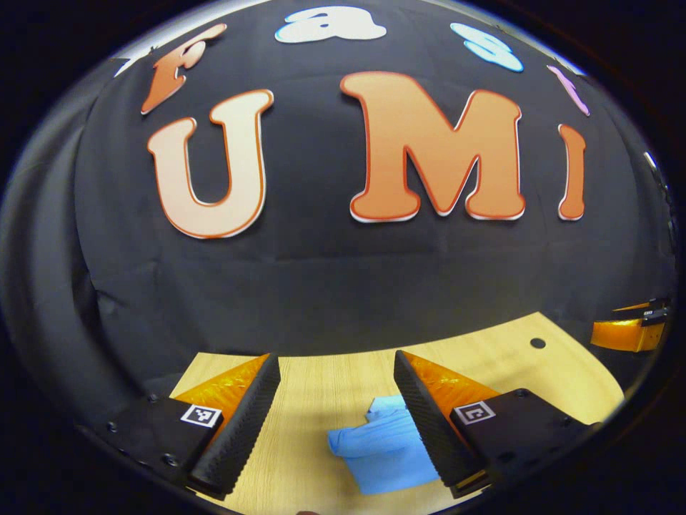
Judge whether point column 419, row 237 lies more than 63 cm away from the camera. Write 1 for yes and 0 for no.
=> 0
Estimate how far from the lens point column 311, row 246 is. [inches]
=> roughly 14.9 in
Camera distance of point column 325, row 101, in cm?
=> roughly 27.4 cm
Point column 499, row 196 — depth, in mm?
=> roughly 352 mm
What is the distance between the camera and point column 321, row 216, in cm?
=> roughly 35.5 cm
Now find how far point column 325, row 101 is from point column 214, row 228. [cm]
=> roughly 32.0 cm
